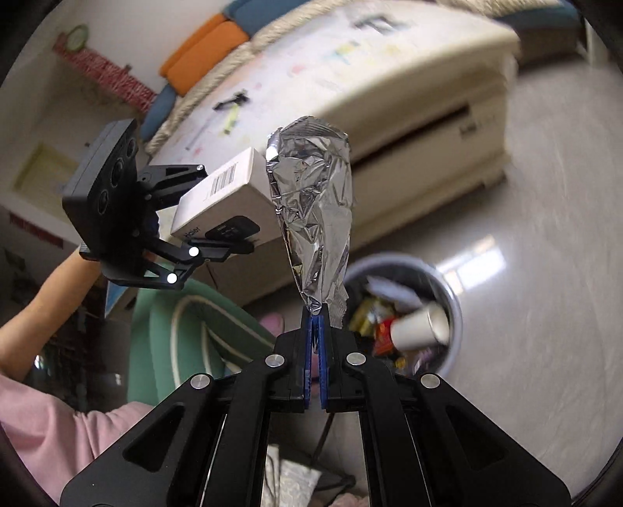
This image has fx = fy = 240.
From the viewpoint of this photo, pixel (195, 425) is 46 mm away.
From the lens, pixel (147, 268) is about 153 mm away.
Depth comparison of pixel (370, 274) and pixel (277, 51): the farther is pixel (277, 51).
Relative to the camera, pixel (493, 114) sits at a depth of 314 mm.
